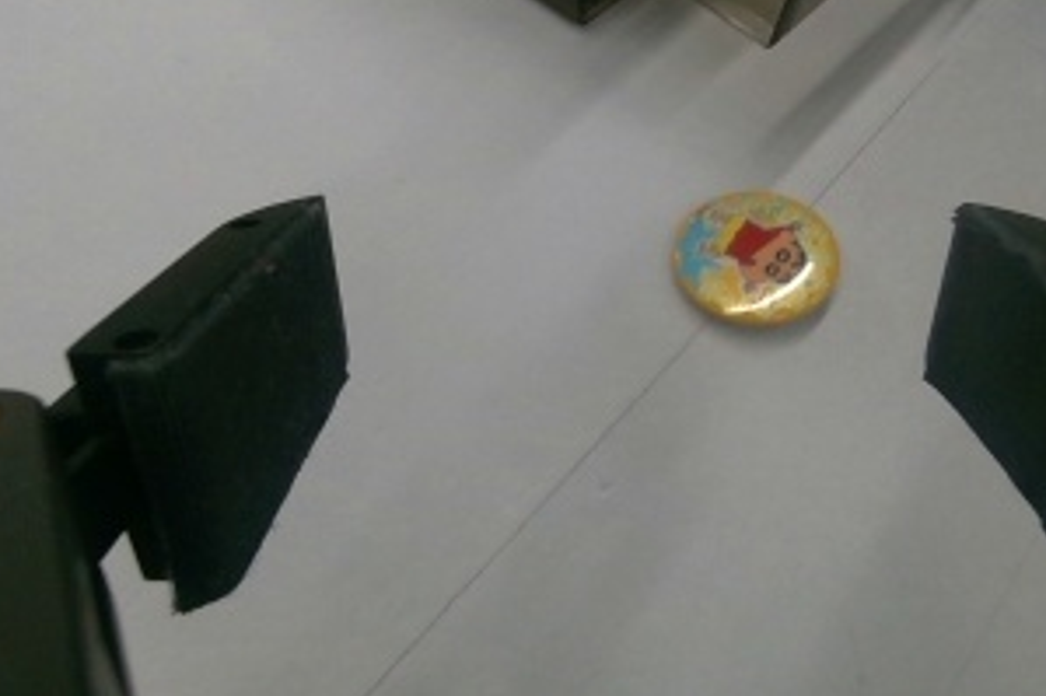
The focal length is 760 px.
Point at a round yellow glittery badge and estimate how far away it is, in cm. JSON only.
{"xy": [753, 257], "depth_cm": 20.1}
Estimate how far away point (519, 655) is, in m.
0.161
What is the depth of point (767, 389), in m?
0.192
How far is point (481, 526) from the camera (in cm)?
17.4
